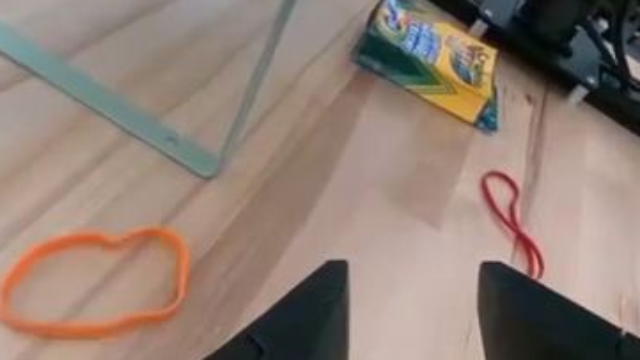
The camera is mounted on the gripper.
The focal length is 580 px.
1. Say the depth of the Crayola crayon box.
Around 400 millimetres.
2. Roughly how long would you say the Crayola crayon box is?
Around 102 millimetres.
